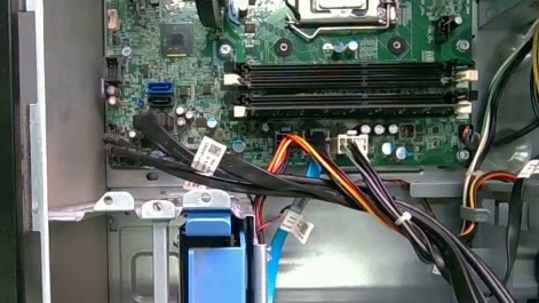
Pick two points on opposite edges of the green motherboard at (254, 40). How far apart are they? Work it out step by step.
Actual size ≈ 24.4 cm
Opposite edges: (105, 40), (470, 40)
Size in pixels = 470 - 105 = 365 px
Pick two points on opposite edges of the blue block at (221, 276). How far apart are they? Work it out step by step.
Actual size ≈ 2.1 cm
Opposite edges: (188, 276), (245, 276)
Size in pixels = 245 - 188 = 57 px
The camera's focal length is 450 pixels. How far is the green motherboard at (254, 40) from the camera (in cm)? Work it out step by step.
Depth = focal length · actual size / size in pixels = 450 · 24.4 / 365 = 30.1 cm
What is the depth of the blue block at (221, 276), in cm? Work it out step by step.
Depth = focal length · actual size / size in pixels = 450 · 2.1 / 57 = 16.6 cm
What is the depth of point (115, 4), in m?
0.304
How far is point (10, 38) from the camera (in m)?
0.150
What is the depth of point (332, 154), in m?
0.291
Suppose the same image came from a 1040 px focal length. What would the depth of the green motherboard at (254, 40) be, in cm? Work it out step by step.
Depth = focal length · actual size / size in pixels = 1040 · 24.4 / 365 = 69.5 cm
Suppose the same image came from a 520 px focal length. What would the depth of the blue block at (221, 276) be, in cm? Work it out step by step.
Depth = focal length · actual size / size in pixels = 520 · 2.1 / 57 = 19.2 cm
